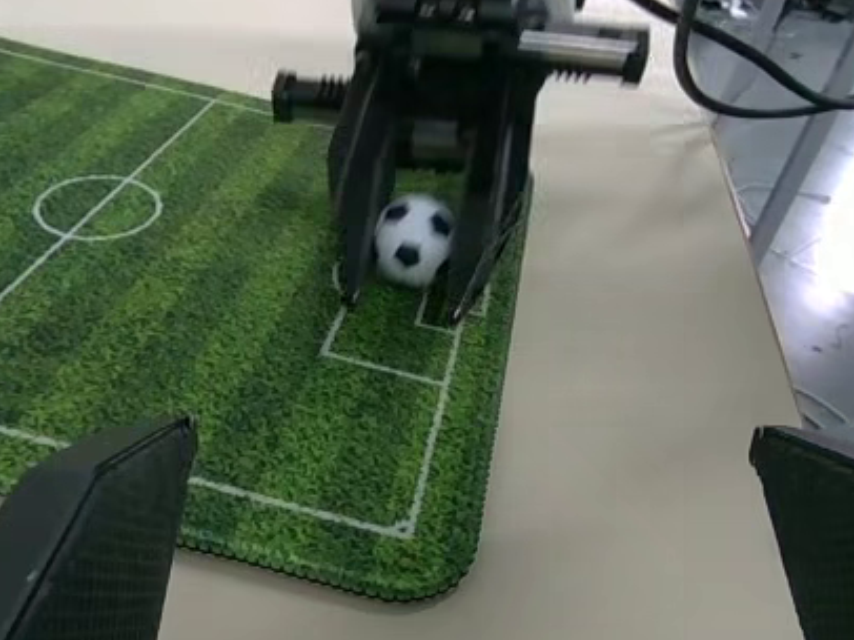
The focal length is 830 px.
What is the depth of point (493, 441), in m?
0.177
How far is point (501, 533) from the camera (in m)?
0.158
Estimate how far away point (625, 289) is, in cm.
23.4
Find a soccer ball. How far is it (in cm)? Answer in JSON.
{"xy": [417, 224], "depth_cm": 21.3}
